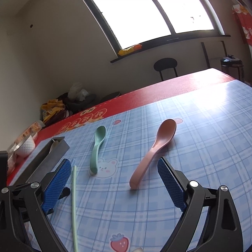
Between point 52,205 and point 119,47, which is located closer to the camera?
point 52,205

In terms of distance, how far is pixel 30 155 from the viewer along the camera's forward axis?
18.35 inches

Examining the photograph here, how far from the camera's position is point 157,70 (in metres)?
1.072

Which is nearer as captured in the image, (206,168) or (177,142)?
(206,168)

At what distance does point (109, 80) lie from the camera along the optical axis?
1.234 meters

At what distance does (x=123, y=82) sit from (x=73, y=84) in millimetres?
527

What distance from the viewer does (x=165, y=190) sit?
0.141m

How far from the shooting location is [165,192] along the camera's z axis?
0.137m

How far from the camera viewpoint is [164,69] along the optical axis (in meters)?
1.044

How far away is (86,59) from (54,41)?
52.3 cm

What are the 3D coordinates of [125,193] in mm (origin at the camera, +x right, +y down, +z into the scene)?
(1, 100, 161)

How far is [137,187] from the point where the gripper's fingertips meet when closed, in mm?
64

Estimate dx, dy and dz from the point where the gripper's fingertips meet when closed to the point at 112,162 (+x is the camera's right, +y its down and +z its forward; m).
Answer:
(-0.014, 0.033, 0.101)

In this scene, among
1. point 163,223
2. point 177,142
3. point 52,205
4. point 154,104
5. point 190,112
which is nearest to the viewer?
point 52,205

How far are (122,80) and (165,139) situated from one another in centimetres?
113.9

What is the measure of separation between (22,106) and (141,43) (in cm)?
135.2

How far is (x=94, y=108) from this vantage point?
0.598 meters

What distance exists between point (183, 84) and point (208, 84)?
0.101 m

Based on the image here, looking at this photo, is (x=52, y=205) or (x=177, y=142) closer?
(x=52, y=205)

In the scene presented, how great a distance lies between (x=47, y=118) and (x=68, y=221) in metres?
0.946

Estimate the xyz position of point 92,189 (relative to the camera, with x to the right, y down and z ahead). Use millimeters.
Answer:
(-57, 113, 185)

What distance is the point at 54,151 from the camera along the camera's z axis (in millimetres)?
296

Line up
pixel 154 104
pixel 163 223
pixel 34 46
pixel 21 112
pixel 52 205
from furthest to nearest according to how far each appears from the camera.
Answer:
1. pixel 34 46
2. pixel 21 112
3. pixel 154 104
4. pixel 163 223
5. pixel 52 205

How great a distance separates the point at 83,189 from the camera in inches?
7.52

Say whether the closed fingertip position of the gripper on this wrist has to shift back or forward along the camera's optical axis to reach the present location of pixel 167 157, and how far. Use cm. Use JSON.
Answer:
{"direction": "forward", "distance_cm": 6.0}

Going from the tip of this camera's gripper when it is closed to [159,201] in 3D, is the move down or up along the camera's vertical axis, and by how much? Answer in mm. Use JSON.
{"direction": "down", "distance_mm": 57}

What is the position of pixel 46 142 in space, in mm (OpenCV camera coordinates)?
(-394, 80, 499)
